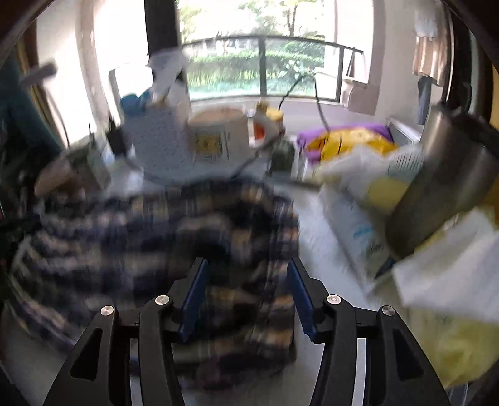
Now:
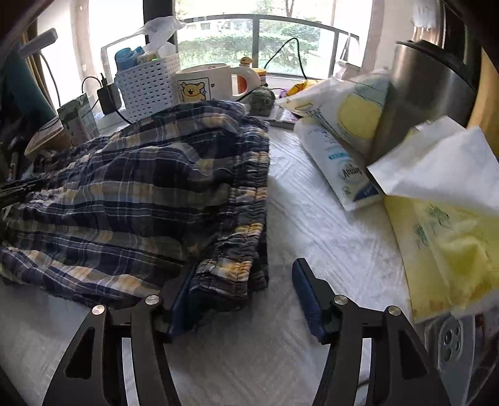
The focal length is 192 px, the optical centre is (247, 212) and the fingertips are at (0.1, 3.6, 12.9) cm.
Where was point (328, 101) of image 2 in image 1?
[358, 177]
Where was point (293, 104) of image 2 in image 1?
[319, 175]
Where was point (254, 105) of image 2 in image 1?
[275, 162]
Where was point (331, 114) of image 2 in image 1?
[359, 188]
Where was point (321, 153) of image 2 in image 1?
[346, 229]
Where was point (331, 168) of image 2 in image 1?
[355, 248]
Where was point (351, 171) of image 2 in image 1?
[373, 248]
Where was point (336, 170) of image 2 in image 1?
[359, 250]
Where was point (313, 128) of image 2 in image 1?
[338, 197]
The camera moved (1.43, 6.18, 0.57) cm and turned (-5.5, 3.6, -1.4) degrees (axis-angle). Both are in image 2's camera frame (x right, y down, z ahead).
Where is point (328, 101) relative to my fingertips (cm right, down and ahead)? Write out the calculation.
In image 1: (358, 177)
Lens distortion: too large to triangulate
Depth: about 14.7 cm
Right of the camera: about 7.6 cm
Down from the camera: about -10.4 cm
From the fingertips = (right, down, depth) - fingertips = (7.6, -10.4, 14.7) - (0.1, 3.6, 12.9) = (7.5, -14.0, 1.8) cm
Would closing now pinch that exact spot? no
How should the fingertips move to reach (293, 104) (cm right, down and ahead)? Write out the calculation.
In image 1: (319, 175)
Lens distortion: too large to triangulate
Depth: about 17.4 cm
Right of the camera: about 4.7 cm
Down from the camera: about -11.4 cm
From the fingertips = (right, down, depth) - fingertips = (4.7, -11.4, 17.4) - (0.1, 3.6, 12.9) = (4.6, -15.0, 4.5) cm
Would closing now pinch that exact spot? no
